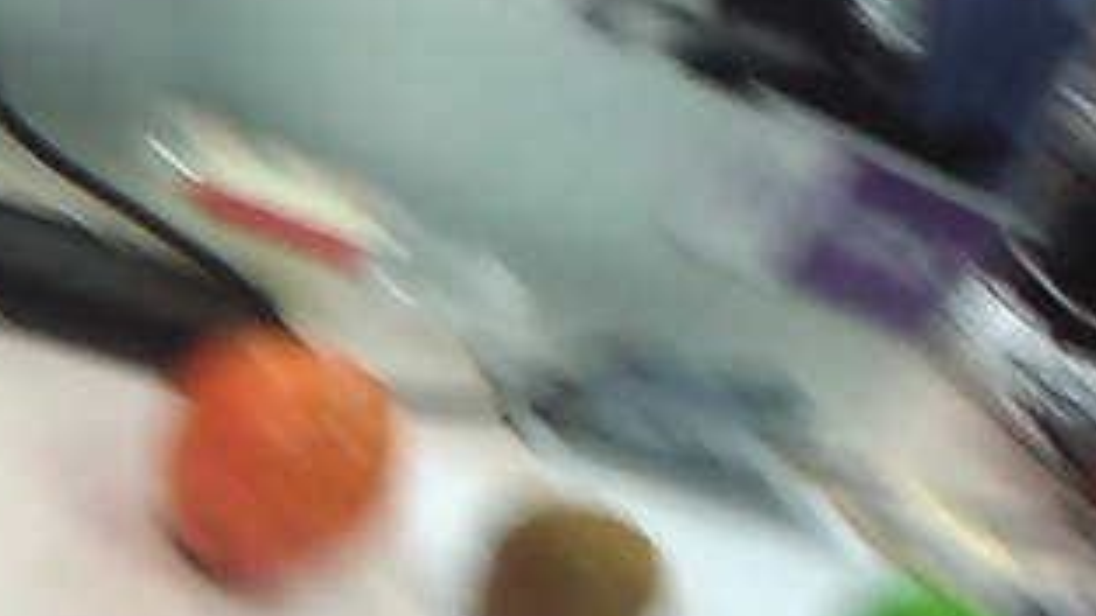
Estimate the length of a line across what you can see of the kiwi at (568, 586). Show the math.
Real size ≈ 5.5 cm
Edges: (488, 570), (649, 602)
Size in the image = sqrt((649 - 488)^2 + (602 - 570)^2) = 164 px
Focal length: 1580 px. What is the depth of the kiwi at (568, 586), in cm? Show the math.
Depth = focal length * real size / size in the image = 1580 * 5.5 / 164 = 53.0 cm
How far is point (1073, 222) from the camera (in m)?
1.124
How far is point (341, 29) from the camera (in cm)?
70.5
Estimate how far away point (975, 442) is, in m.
1.053
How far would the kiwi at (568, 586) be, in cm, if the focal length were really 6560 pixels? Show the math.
Depth = focal length * real size / size in the image = 6560 * 5.5 / 164 = 220.0 cm
